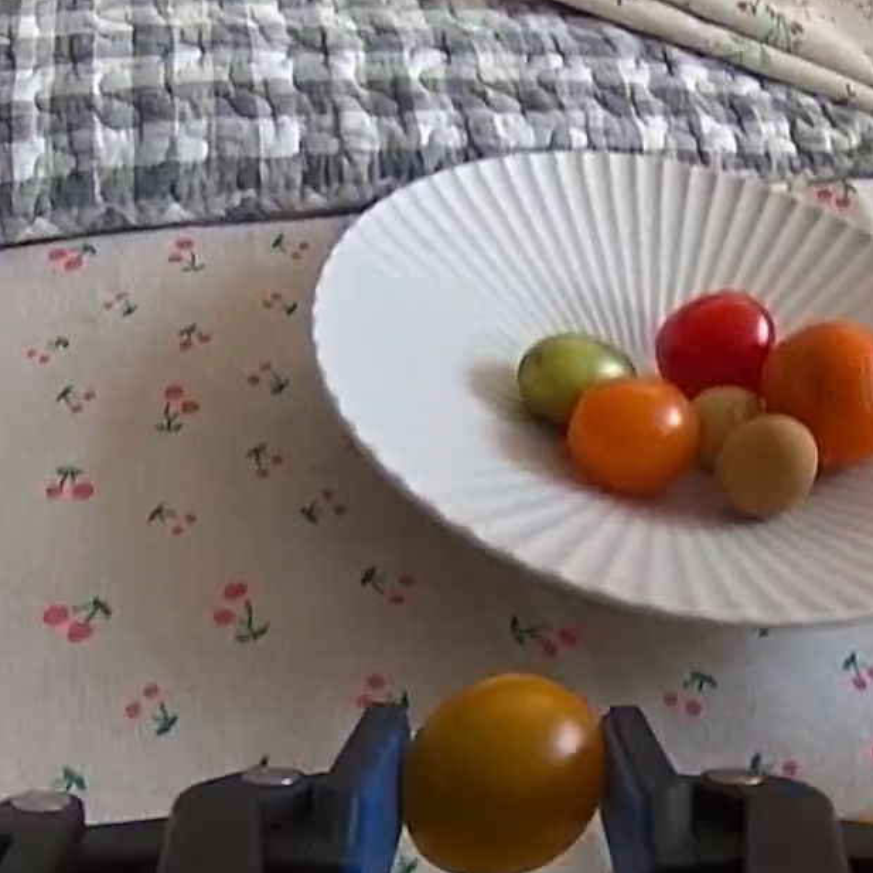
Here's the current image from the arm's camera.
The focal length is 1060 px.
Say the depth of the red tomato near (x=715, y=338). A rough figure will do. roughly 30 centimeters
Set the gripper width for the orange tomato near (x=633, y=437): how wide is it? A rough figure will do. roughly 4 centimeters
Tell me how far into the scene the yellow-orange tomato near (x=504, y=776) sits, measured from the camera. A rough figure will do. roughly 13 centimeters
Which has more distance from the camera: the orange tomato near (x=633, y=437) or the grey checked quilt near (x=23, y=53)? the grey checked quilt
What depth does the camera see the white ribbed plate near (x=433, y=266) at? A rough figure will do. roughly 32 centimeters
